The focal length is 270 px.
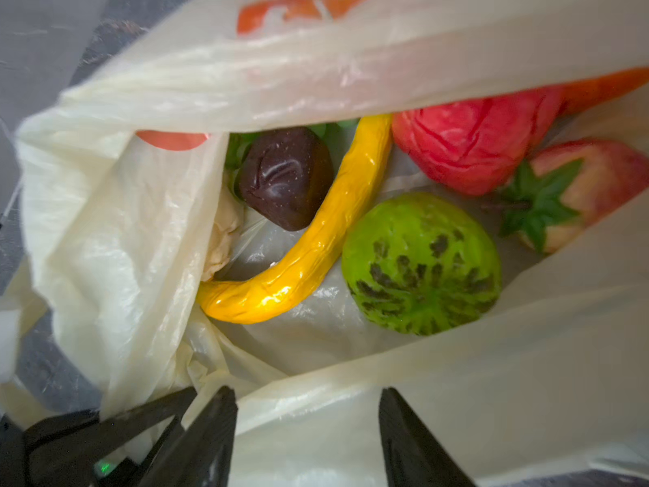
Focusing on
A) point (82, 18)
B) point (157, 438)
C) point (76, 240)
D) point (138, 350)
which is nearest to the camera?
point (76, 240)

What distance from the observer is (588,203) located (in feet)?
0.400

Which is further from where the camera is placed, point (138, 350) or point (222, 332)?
point (222, 332)

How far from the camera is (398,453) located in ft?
0.255

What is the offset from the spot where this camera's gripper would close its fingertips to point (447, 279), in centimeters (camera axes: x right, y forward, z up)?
(5.7, 2.1, 3.6)

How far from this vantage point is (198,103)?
9.2 centimetres

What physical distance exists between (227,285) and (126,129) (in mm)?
102

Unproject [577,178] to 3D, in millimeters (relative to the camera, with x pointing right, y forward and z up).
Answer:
(108, 123, 26)

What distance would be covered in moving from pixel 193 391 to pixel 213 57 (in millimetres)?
182

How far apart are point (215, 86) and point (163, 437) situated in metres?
0.191

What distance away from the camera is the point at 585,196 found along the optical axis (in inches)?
4.81

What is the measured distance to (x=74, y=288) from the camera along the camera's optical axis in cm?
11.6

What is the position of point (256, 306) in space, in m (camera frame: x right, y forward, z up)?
(-0.043, 0.166, -0.036)

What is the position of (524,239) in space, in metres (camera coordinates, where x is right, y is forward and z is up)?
(0.098, 0.141, 0.002)

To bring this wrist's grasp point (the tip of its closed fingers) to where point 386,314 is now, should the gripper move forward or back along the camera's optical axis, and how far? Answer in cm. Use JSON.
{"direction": "forward", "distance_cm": 3.7}

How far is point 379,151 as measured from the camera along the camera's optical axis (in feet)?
0.520

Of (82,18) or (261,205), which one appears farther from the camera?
(82,18)

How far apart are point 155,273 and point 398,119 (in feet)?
0.463

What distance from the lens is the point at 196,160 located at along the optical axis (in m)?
0.123

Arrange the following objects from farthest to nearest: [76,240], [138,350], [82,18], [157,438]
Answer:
[82,18] > [157,438] > [138,350] > [76,240]

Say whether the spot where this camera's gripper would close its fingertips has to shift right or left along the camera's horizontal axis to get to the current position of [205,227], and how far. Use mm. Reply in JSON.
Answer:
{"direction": "left", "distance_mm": 56}

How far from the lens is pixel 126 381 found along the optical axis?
14.0 centimetres

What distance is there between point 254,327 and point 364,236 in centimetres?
11.8

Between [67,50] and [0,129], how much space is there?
4.60 inches

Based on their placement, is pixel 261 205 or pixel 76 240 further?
pixel 261 205

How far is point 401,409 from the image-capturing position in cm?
8.0

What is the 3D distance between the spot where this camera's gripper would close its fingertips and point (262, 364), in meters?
0.103
